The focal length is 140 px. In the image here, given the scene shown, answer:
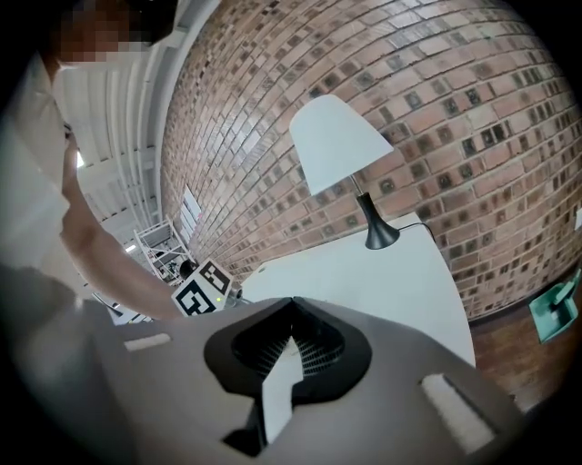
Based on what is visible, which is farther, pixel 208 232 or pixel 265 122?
pixel 208 232

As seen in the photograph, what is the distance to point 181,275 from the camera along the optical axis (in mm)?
1071

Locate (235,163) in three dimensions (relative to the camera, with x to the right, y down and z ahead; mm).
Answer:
(-279, -333, 618)

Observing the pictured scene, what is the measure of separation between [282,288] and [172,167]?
160.4 cm

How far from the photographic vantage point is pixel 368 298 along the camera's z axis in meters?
0.205

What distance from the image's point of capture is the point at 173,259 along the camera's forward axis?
6.404ft

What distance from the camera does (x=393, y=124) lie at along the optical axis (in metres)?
0.267

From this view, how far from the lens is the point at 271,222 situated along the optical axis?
0.669m

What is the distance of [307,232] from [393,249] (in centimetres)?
35.5

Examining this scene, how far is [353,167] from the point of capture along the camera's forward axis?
20.6 centimetres

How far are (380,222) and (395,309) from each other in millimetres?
219

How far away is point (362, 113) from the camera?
29.3 cm

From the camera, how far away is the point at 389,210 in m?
0.377

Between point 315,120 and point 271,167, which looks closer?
point 315,120

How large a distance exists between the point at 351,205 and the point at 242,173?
519 millimetres

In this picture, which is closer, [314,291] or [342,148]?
[342,148]

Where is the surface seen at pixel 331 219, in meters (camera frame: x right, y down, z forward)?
(0.147, -0.042, 0.499)
